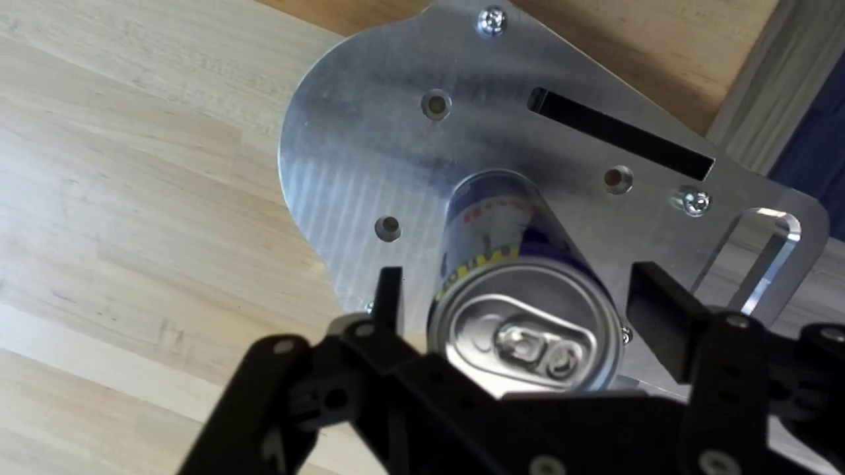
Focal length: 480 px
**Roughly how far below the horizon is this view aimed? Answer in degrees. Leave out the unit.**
72

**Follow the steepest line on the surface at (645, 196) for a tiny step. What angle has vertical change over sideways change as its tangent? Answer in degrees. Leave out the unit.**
0

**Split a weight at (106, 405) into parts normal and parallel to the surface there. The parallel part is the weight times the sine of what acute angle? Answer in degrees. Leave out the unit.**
0

